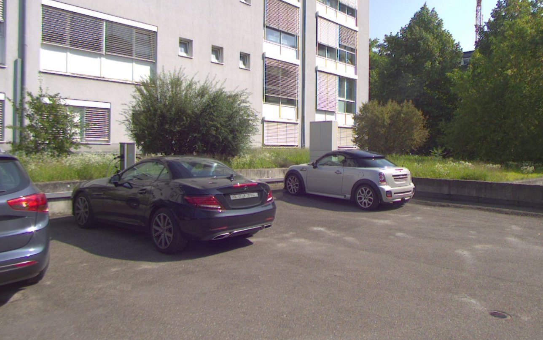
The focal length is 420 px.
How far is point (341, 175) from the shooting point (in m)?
10.6

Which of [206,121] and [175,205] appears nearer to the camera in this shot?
[175,205]

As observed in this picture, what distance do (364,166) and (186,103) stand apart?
5374 millimetres

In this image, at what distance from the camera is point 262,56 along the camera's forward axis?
20634 millimetres

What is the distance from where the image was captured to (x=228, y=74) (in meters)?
19.1

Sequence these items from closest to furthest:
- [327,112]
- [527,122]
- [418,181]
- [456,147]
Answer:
[418,181], [527,122], [456,147], [327,112]

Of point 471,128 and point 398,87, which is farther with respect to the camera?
point 398,87

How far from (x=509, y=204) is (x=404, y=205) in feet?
7.82

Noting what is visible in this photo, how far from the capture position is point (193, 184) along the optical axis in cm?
569

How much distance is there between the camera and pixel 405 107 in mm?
21356

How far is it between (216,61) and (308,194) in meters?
9.23

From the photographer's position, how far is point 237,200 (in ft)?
20.3

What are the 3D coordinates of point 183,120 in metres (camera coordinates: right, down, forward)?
(-2.50, -1.37, 11.94)

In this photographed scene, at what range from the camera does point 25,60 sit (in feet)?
42.9

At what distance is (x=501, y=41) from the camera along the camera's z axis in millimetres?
17873

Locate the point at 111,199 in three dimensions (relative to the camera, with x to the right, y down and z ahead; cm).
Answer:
(-263, 46, 699)

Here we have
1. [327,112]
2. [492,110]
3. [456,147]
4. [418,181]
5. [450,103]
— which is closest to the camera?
[418,181]

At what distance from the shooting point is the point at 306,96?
23.3m

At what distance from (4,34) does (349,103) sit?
21.3 m

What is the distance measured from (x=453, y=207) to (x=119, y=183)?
7670mm

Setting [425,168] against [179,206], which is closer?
[179,206]

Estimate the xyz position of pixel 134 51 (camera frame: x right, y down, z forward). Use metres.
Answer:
(-5.23, -4.33, 15.85)

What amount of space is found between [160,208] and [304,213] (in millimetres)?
3982
